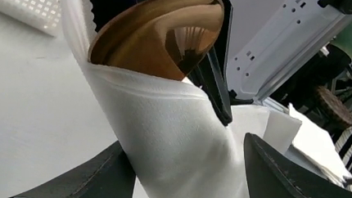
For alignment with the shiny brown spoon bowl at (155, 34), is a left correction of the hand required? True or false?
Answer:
true
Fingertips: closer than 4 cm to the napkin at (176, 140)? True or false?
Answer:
true
